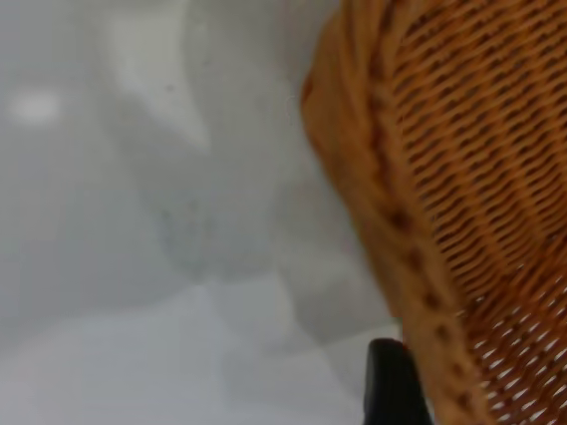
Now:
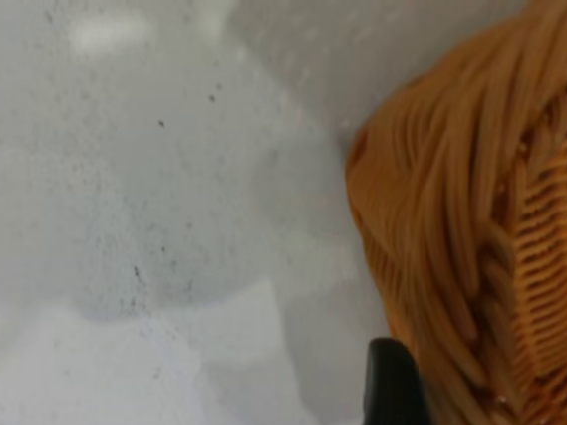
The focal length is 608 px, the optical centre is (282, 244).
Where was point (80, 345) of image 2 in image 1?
[130, 284]
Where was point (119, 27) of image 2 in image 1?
[122, 19]
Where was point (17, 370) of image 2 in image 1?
[84, 310]
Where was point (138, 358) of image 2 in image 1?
[178, 291]
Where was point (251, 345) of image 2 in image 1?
[268, 271]
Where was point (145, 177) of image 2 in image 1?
[160, 136]
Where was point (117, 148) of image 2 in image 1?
[135, 115]
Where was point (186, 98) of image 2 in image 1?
[182, 68]
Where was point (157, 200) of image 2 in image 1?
[173, 154]
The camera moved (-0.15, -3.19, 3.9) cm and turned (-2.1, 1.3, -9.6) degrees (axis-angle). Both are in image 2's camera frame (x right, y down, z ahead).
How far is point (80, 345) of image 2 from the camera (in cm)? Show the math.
Match in image 1: (130, 284)
Lens distortion: small
Without the rotation = (130, 284) rotated by (2.1, -1.3, 9.6) degrees = (113, 235)
Shift in y = 235 - 345 = -110 px
Pixels from centre = 235 - 244 = -9 px
Depth = (focal length × move down - pixels from centre × move ahead) / shift = (608 × (-3.19) - (-9) × 3.9) / (-110) = (-1939.52 - (-35.1)) / (-110) = -1904.42 / (-110) = 17.3 cm
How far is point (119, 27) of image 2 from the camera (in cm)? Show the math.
Match in image 1: (122, 19)
Lens distortion: small
Without the rotation = (122, 19) rotated by (2.1, -1.3, 9.6) degrees = (147, -33)
Shift in y = -33 - 27 = -60 px
Pixels from centre = -33 - 244 = -277 px
Depth = (focal length × move down - pixels from centre × move ahead) / shift = (608 × (-3.19) - (-277) × 3.9) / (-60) = (-1939.52 - (-1080.3)) / (-60) = -859.22 / (-60) = 14.3 cm
